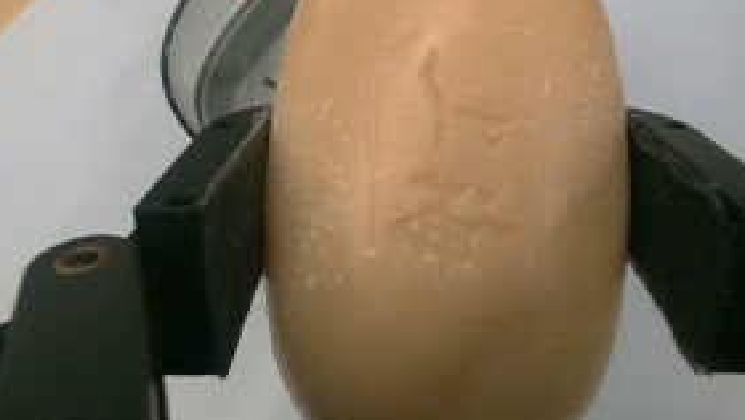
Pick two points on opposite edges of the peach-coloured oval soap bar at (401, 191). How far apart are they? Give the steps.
Actual span ≈ 5.3 cm
Opposite edges: (270, 191), (626, 191)
Apparent span = 626 - 270 = 356 px
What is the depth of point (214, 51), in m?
0.18
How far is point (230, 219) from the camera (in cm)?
7.7
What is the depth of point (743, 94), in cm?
20.0
